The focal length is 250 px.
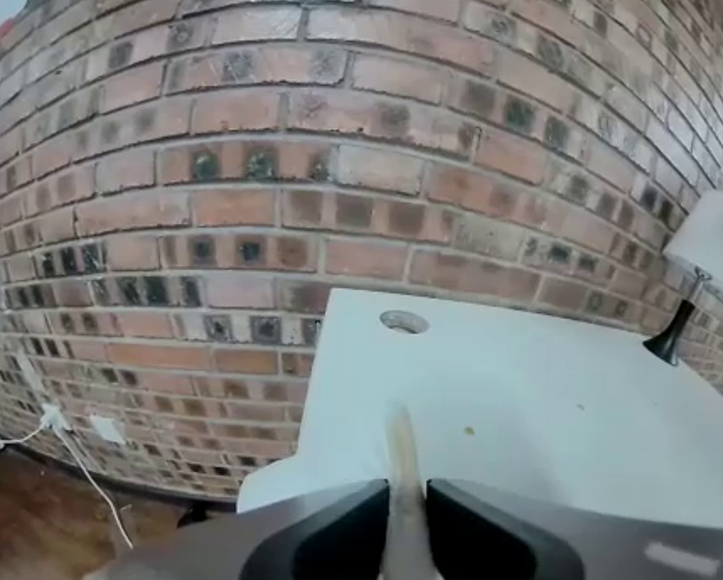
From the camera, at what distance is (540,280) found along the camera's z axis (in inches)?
15.06

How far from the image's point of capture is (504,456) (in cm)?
12.6

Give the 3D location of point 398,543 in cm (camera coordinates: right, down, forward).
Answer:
(1.3, 11.1, 7.7)

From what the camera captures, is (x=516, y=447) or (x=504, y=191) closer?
(x=516, y=447)

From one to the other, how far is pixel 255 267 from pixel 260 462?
18.76 inches

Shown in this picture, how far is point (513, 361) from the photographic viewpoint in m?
0.238

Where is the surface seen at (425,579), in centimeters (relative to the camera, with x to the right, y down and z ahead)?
(2.4, 12.6, 6.5)

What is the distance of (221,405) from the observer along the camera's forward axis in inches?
17.78

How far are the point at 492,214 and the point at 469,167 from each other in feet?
0.248

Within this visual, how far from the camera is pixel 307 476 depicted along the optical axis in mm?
112

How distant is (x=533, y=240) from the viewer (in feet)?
1.179

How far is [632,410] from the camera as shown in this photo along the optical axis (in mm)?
164

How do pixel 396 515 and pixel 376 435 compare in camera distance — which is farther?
pixel 376 435

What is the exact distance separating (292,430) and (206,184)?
465 mm

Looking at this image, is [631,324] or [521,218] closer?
[521,218]

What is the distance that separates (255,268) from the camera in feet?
1.218

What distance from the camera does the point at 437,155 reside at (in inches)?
12.76

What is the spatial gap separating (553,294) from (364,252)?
344 millimetres

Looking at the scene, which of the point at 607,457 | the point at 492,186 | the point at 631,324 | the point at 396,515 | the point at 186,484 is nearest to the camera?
the point at 396,515

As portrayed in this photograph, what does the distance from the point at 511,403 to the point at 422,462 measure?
0.106 meters

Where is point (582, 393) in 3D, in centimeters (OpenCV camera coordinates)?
(22.9, 9.7, 19.0)

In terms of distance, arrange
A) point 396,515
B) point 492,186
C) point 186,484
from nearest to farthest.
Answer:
point 396,515
point 492,186
point 186,484

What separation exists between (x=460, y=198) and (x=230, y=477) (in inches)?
32.47
